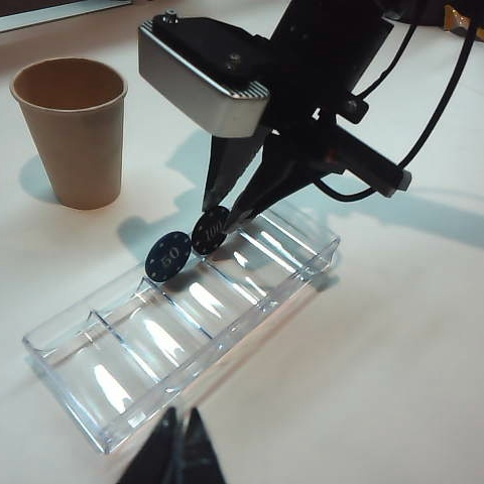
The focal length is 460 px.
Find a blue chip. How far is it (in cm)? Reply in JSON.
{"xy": [168, 256], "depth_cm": 30.0}
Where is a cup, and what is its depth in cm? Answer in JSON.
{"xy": [70, 98], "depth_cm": 35.0}
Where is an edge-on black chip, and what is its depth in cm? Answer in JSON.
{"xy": [209, 236], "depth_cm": 31.9}
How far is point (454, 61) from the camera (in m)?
0.61
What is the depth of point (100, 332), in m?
0.28
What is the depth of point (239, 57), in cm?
20.1
